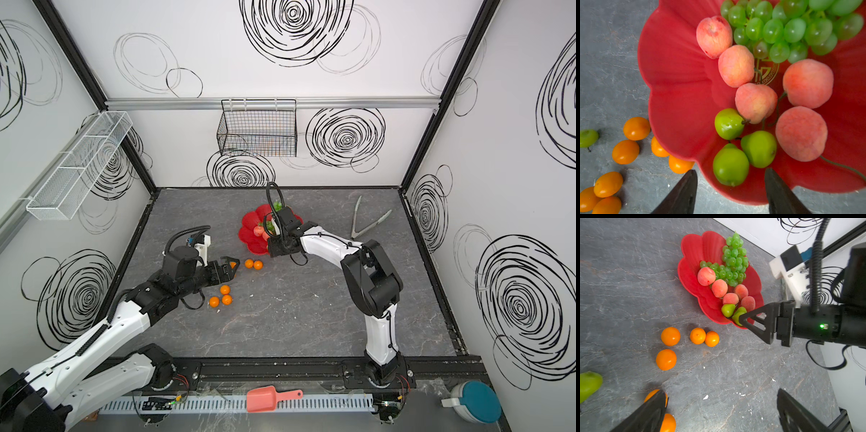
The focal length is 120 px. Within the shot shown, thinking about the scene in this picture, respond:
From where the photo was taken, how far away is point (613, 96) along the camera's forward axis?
230 mm

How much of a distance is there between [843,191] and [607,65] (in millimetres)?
360

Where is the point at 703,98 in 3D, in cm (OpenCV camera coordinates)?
(-2.5, -1.1, 16.0)

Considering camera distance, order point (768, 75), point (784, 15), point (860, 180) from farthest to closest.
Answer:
point (768, 75)
point (784, 15)
point (860, 180)

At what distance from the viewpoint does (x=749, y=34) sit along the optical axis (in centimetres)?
12.0

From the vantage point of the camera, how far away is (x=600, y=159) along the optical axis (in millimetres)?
236

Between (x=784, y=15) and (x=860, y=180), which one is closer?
(x=860, y=180)

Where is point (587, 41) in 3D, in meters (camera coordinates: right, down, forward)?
(-0.269, -0.121, 0.258)

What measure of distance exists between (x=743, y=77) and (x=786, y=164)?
0.278ft

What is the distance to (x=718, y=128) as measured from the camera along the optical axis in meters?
0.13

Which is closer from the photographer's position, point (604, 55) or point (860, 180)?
point (860, 180)

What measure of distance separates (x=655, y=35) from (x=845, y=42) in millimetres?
199

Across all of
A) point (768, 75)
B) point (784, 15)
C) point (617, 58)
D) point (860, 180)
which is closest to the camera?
point (860, 180)

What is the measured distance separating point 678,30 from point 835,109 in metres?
0.19

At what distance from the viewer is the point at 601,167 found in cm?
23.4

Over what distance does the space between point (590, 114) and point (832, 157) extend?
0.38 m

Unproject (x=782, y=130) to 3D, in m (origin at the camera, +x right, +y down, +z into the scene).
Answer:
(0.048, 0.018, 0.095)

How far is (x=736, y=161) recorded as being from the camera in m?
0.10

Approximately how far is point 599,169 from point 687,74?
243 millimetres

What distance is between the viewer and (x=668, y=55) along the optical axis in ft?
0.50

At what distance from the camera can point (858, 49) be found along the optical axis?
0.10m

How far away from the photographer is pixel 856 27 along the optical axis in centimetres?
8.9

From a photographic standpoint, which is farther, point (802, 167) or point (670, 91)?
point (670, 91)
